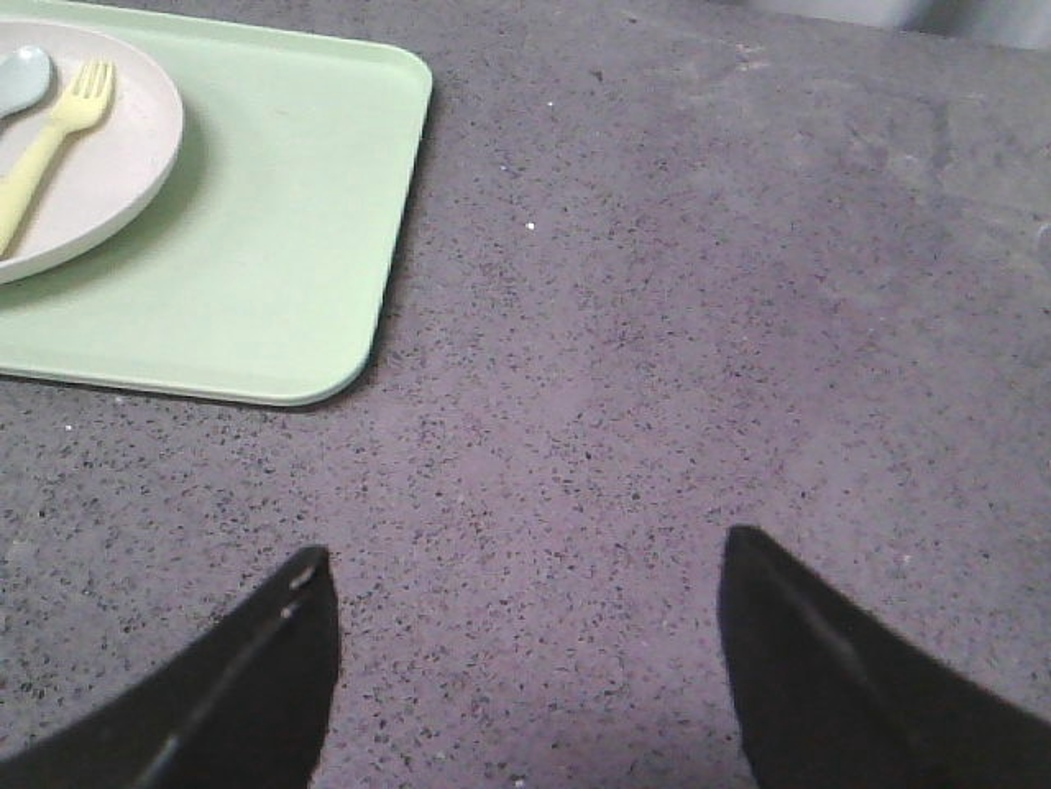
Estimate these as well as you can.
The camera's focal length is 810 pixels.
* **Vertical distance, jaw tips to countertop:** 0.19 m
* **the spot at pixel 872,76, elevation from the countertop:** 0.00 m
